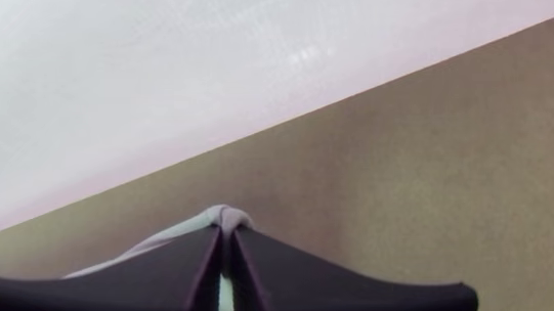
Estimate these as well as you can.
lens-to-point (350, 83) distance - 179 millimeters
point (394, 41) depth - 175 millimeters
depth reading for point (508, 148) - 138 millimeters
